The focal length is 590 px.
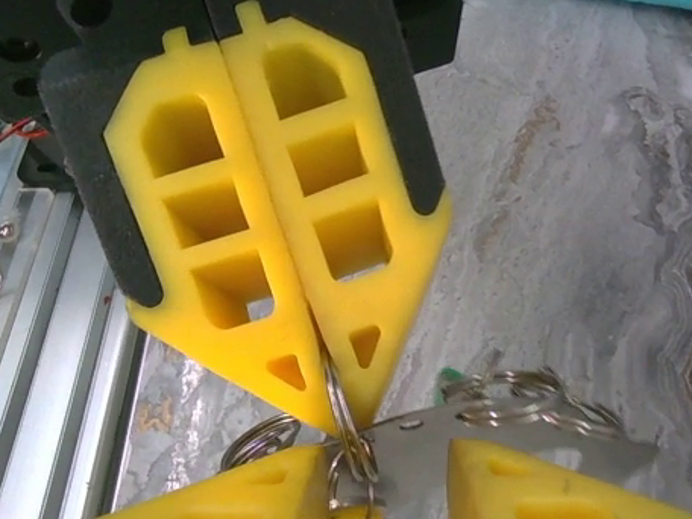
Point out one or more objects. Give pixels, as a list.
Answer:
- key (419, 456)

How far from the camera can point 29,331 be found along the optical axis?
0.305 meters

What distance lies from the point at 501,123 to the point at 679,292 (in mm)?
137

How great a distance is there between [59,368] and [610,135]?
323 mm

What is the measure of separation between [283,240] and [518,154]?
0.276m

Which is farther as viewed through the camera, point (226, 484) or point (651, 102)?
point (651, 102)

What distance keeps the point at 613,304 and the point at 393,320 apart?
0.233 metres

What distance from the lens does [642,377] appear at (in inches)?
10.58

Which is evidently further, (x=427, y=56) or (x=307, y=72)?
(x=427, y=56)

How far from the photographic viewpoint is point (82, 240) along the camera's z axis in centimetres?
33.0

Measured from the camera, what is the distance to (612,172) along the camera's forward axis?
325 mm

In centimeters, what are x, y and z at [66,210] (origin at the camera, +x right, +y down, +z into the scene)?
(-15.6, -2.8, 34.0)

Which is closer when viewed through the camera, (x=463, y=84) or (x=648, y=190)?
(x=648, y=190)

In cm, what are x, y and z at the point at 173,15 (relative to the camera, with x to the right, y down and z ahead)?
(-2.6, -3.7, 9.0)

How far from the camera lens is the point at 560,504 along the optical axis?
0.231ft

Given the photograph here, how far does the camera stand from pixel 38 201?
0.344 meters

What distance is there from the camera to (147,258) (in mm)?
89

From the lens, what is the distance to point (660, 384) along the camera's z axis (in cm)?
26.6
